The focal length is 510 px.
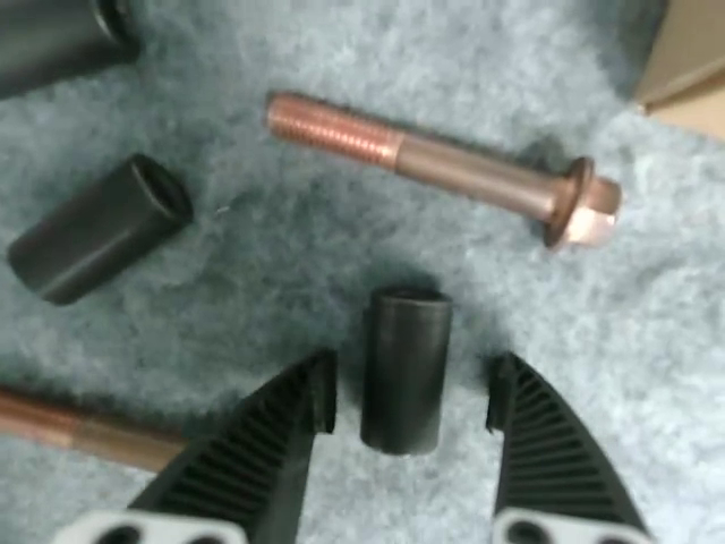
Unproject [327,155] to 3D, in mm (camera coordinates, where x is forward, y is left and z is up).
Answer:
(110, 10, 25)

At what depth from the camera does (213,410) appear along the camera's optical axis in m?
0.119

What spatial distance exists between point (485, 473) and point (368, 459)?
0.090ft

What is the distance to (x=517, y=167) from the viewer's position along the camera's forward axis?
104 millimetres

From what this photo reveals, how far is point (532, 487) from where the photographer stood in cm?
8.3

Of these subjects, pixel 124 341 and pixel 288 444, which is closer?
pixel 288 444

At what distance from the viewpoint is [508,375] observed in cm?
10.5

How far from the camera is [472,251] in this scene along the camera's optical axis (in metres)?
0.112

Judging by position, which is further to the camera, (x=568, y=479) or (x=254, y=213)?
(x=254, y=213)

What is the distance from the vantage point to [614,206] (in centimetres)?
9.9

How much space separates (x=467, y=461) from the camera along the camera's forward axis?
120mm

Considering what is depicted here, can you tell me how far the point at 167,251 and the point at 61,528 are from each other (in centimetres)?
7.5

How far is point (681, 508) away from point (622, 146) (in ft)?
0.280

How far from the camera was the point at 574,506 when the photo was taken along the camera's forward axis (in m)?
0.078

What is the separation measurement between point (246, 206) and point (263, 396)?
0.134 ft

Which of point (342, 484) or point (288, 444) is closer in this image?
point (288, 444)

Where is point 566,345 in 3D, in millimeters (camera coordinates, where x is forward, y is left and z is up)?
(115, -43, -16)

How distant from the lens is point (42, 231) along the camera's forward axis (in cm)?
10.2

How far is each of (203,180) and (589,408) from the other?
10.0 centimetres

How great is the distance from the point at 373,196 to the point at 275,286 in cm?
3.0

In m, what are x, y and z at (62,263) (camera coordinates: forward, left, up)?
(0.101, 0.062, 0.002)
